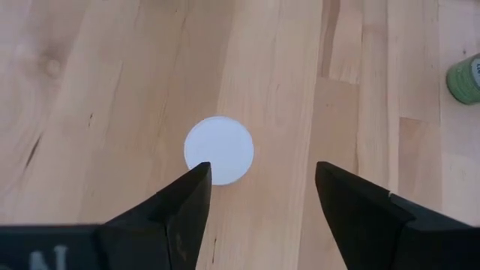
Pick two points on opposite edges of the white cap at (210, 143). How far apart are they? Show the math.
Real span: about 4.5 cm
Edges: (189, 130), (249, 167)
Span in pixels = sqrt((249 - 189)^2 + (167 - 130)^2) = 70 px
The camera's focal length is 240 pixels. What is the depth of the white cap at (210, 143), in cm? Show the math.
Distance from the camera = focal length * real span / span in pixels = 240 * 4.5 / 70 = 15.4 cm
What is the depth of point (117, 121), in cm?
21.2
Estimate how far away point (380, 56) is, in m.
0.262
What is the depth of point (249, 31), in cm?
24.8
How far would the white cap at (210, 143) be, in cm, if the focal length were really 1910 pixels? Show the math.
Distance from the camera = focal length * real span / span in pixels = 1910 * 4.5 / 70 = 122.8 cm
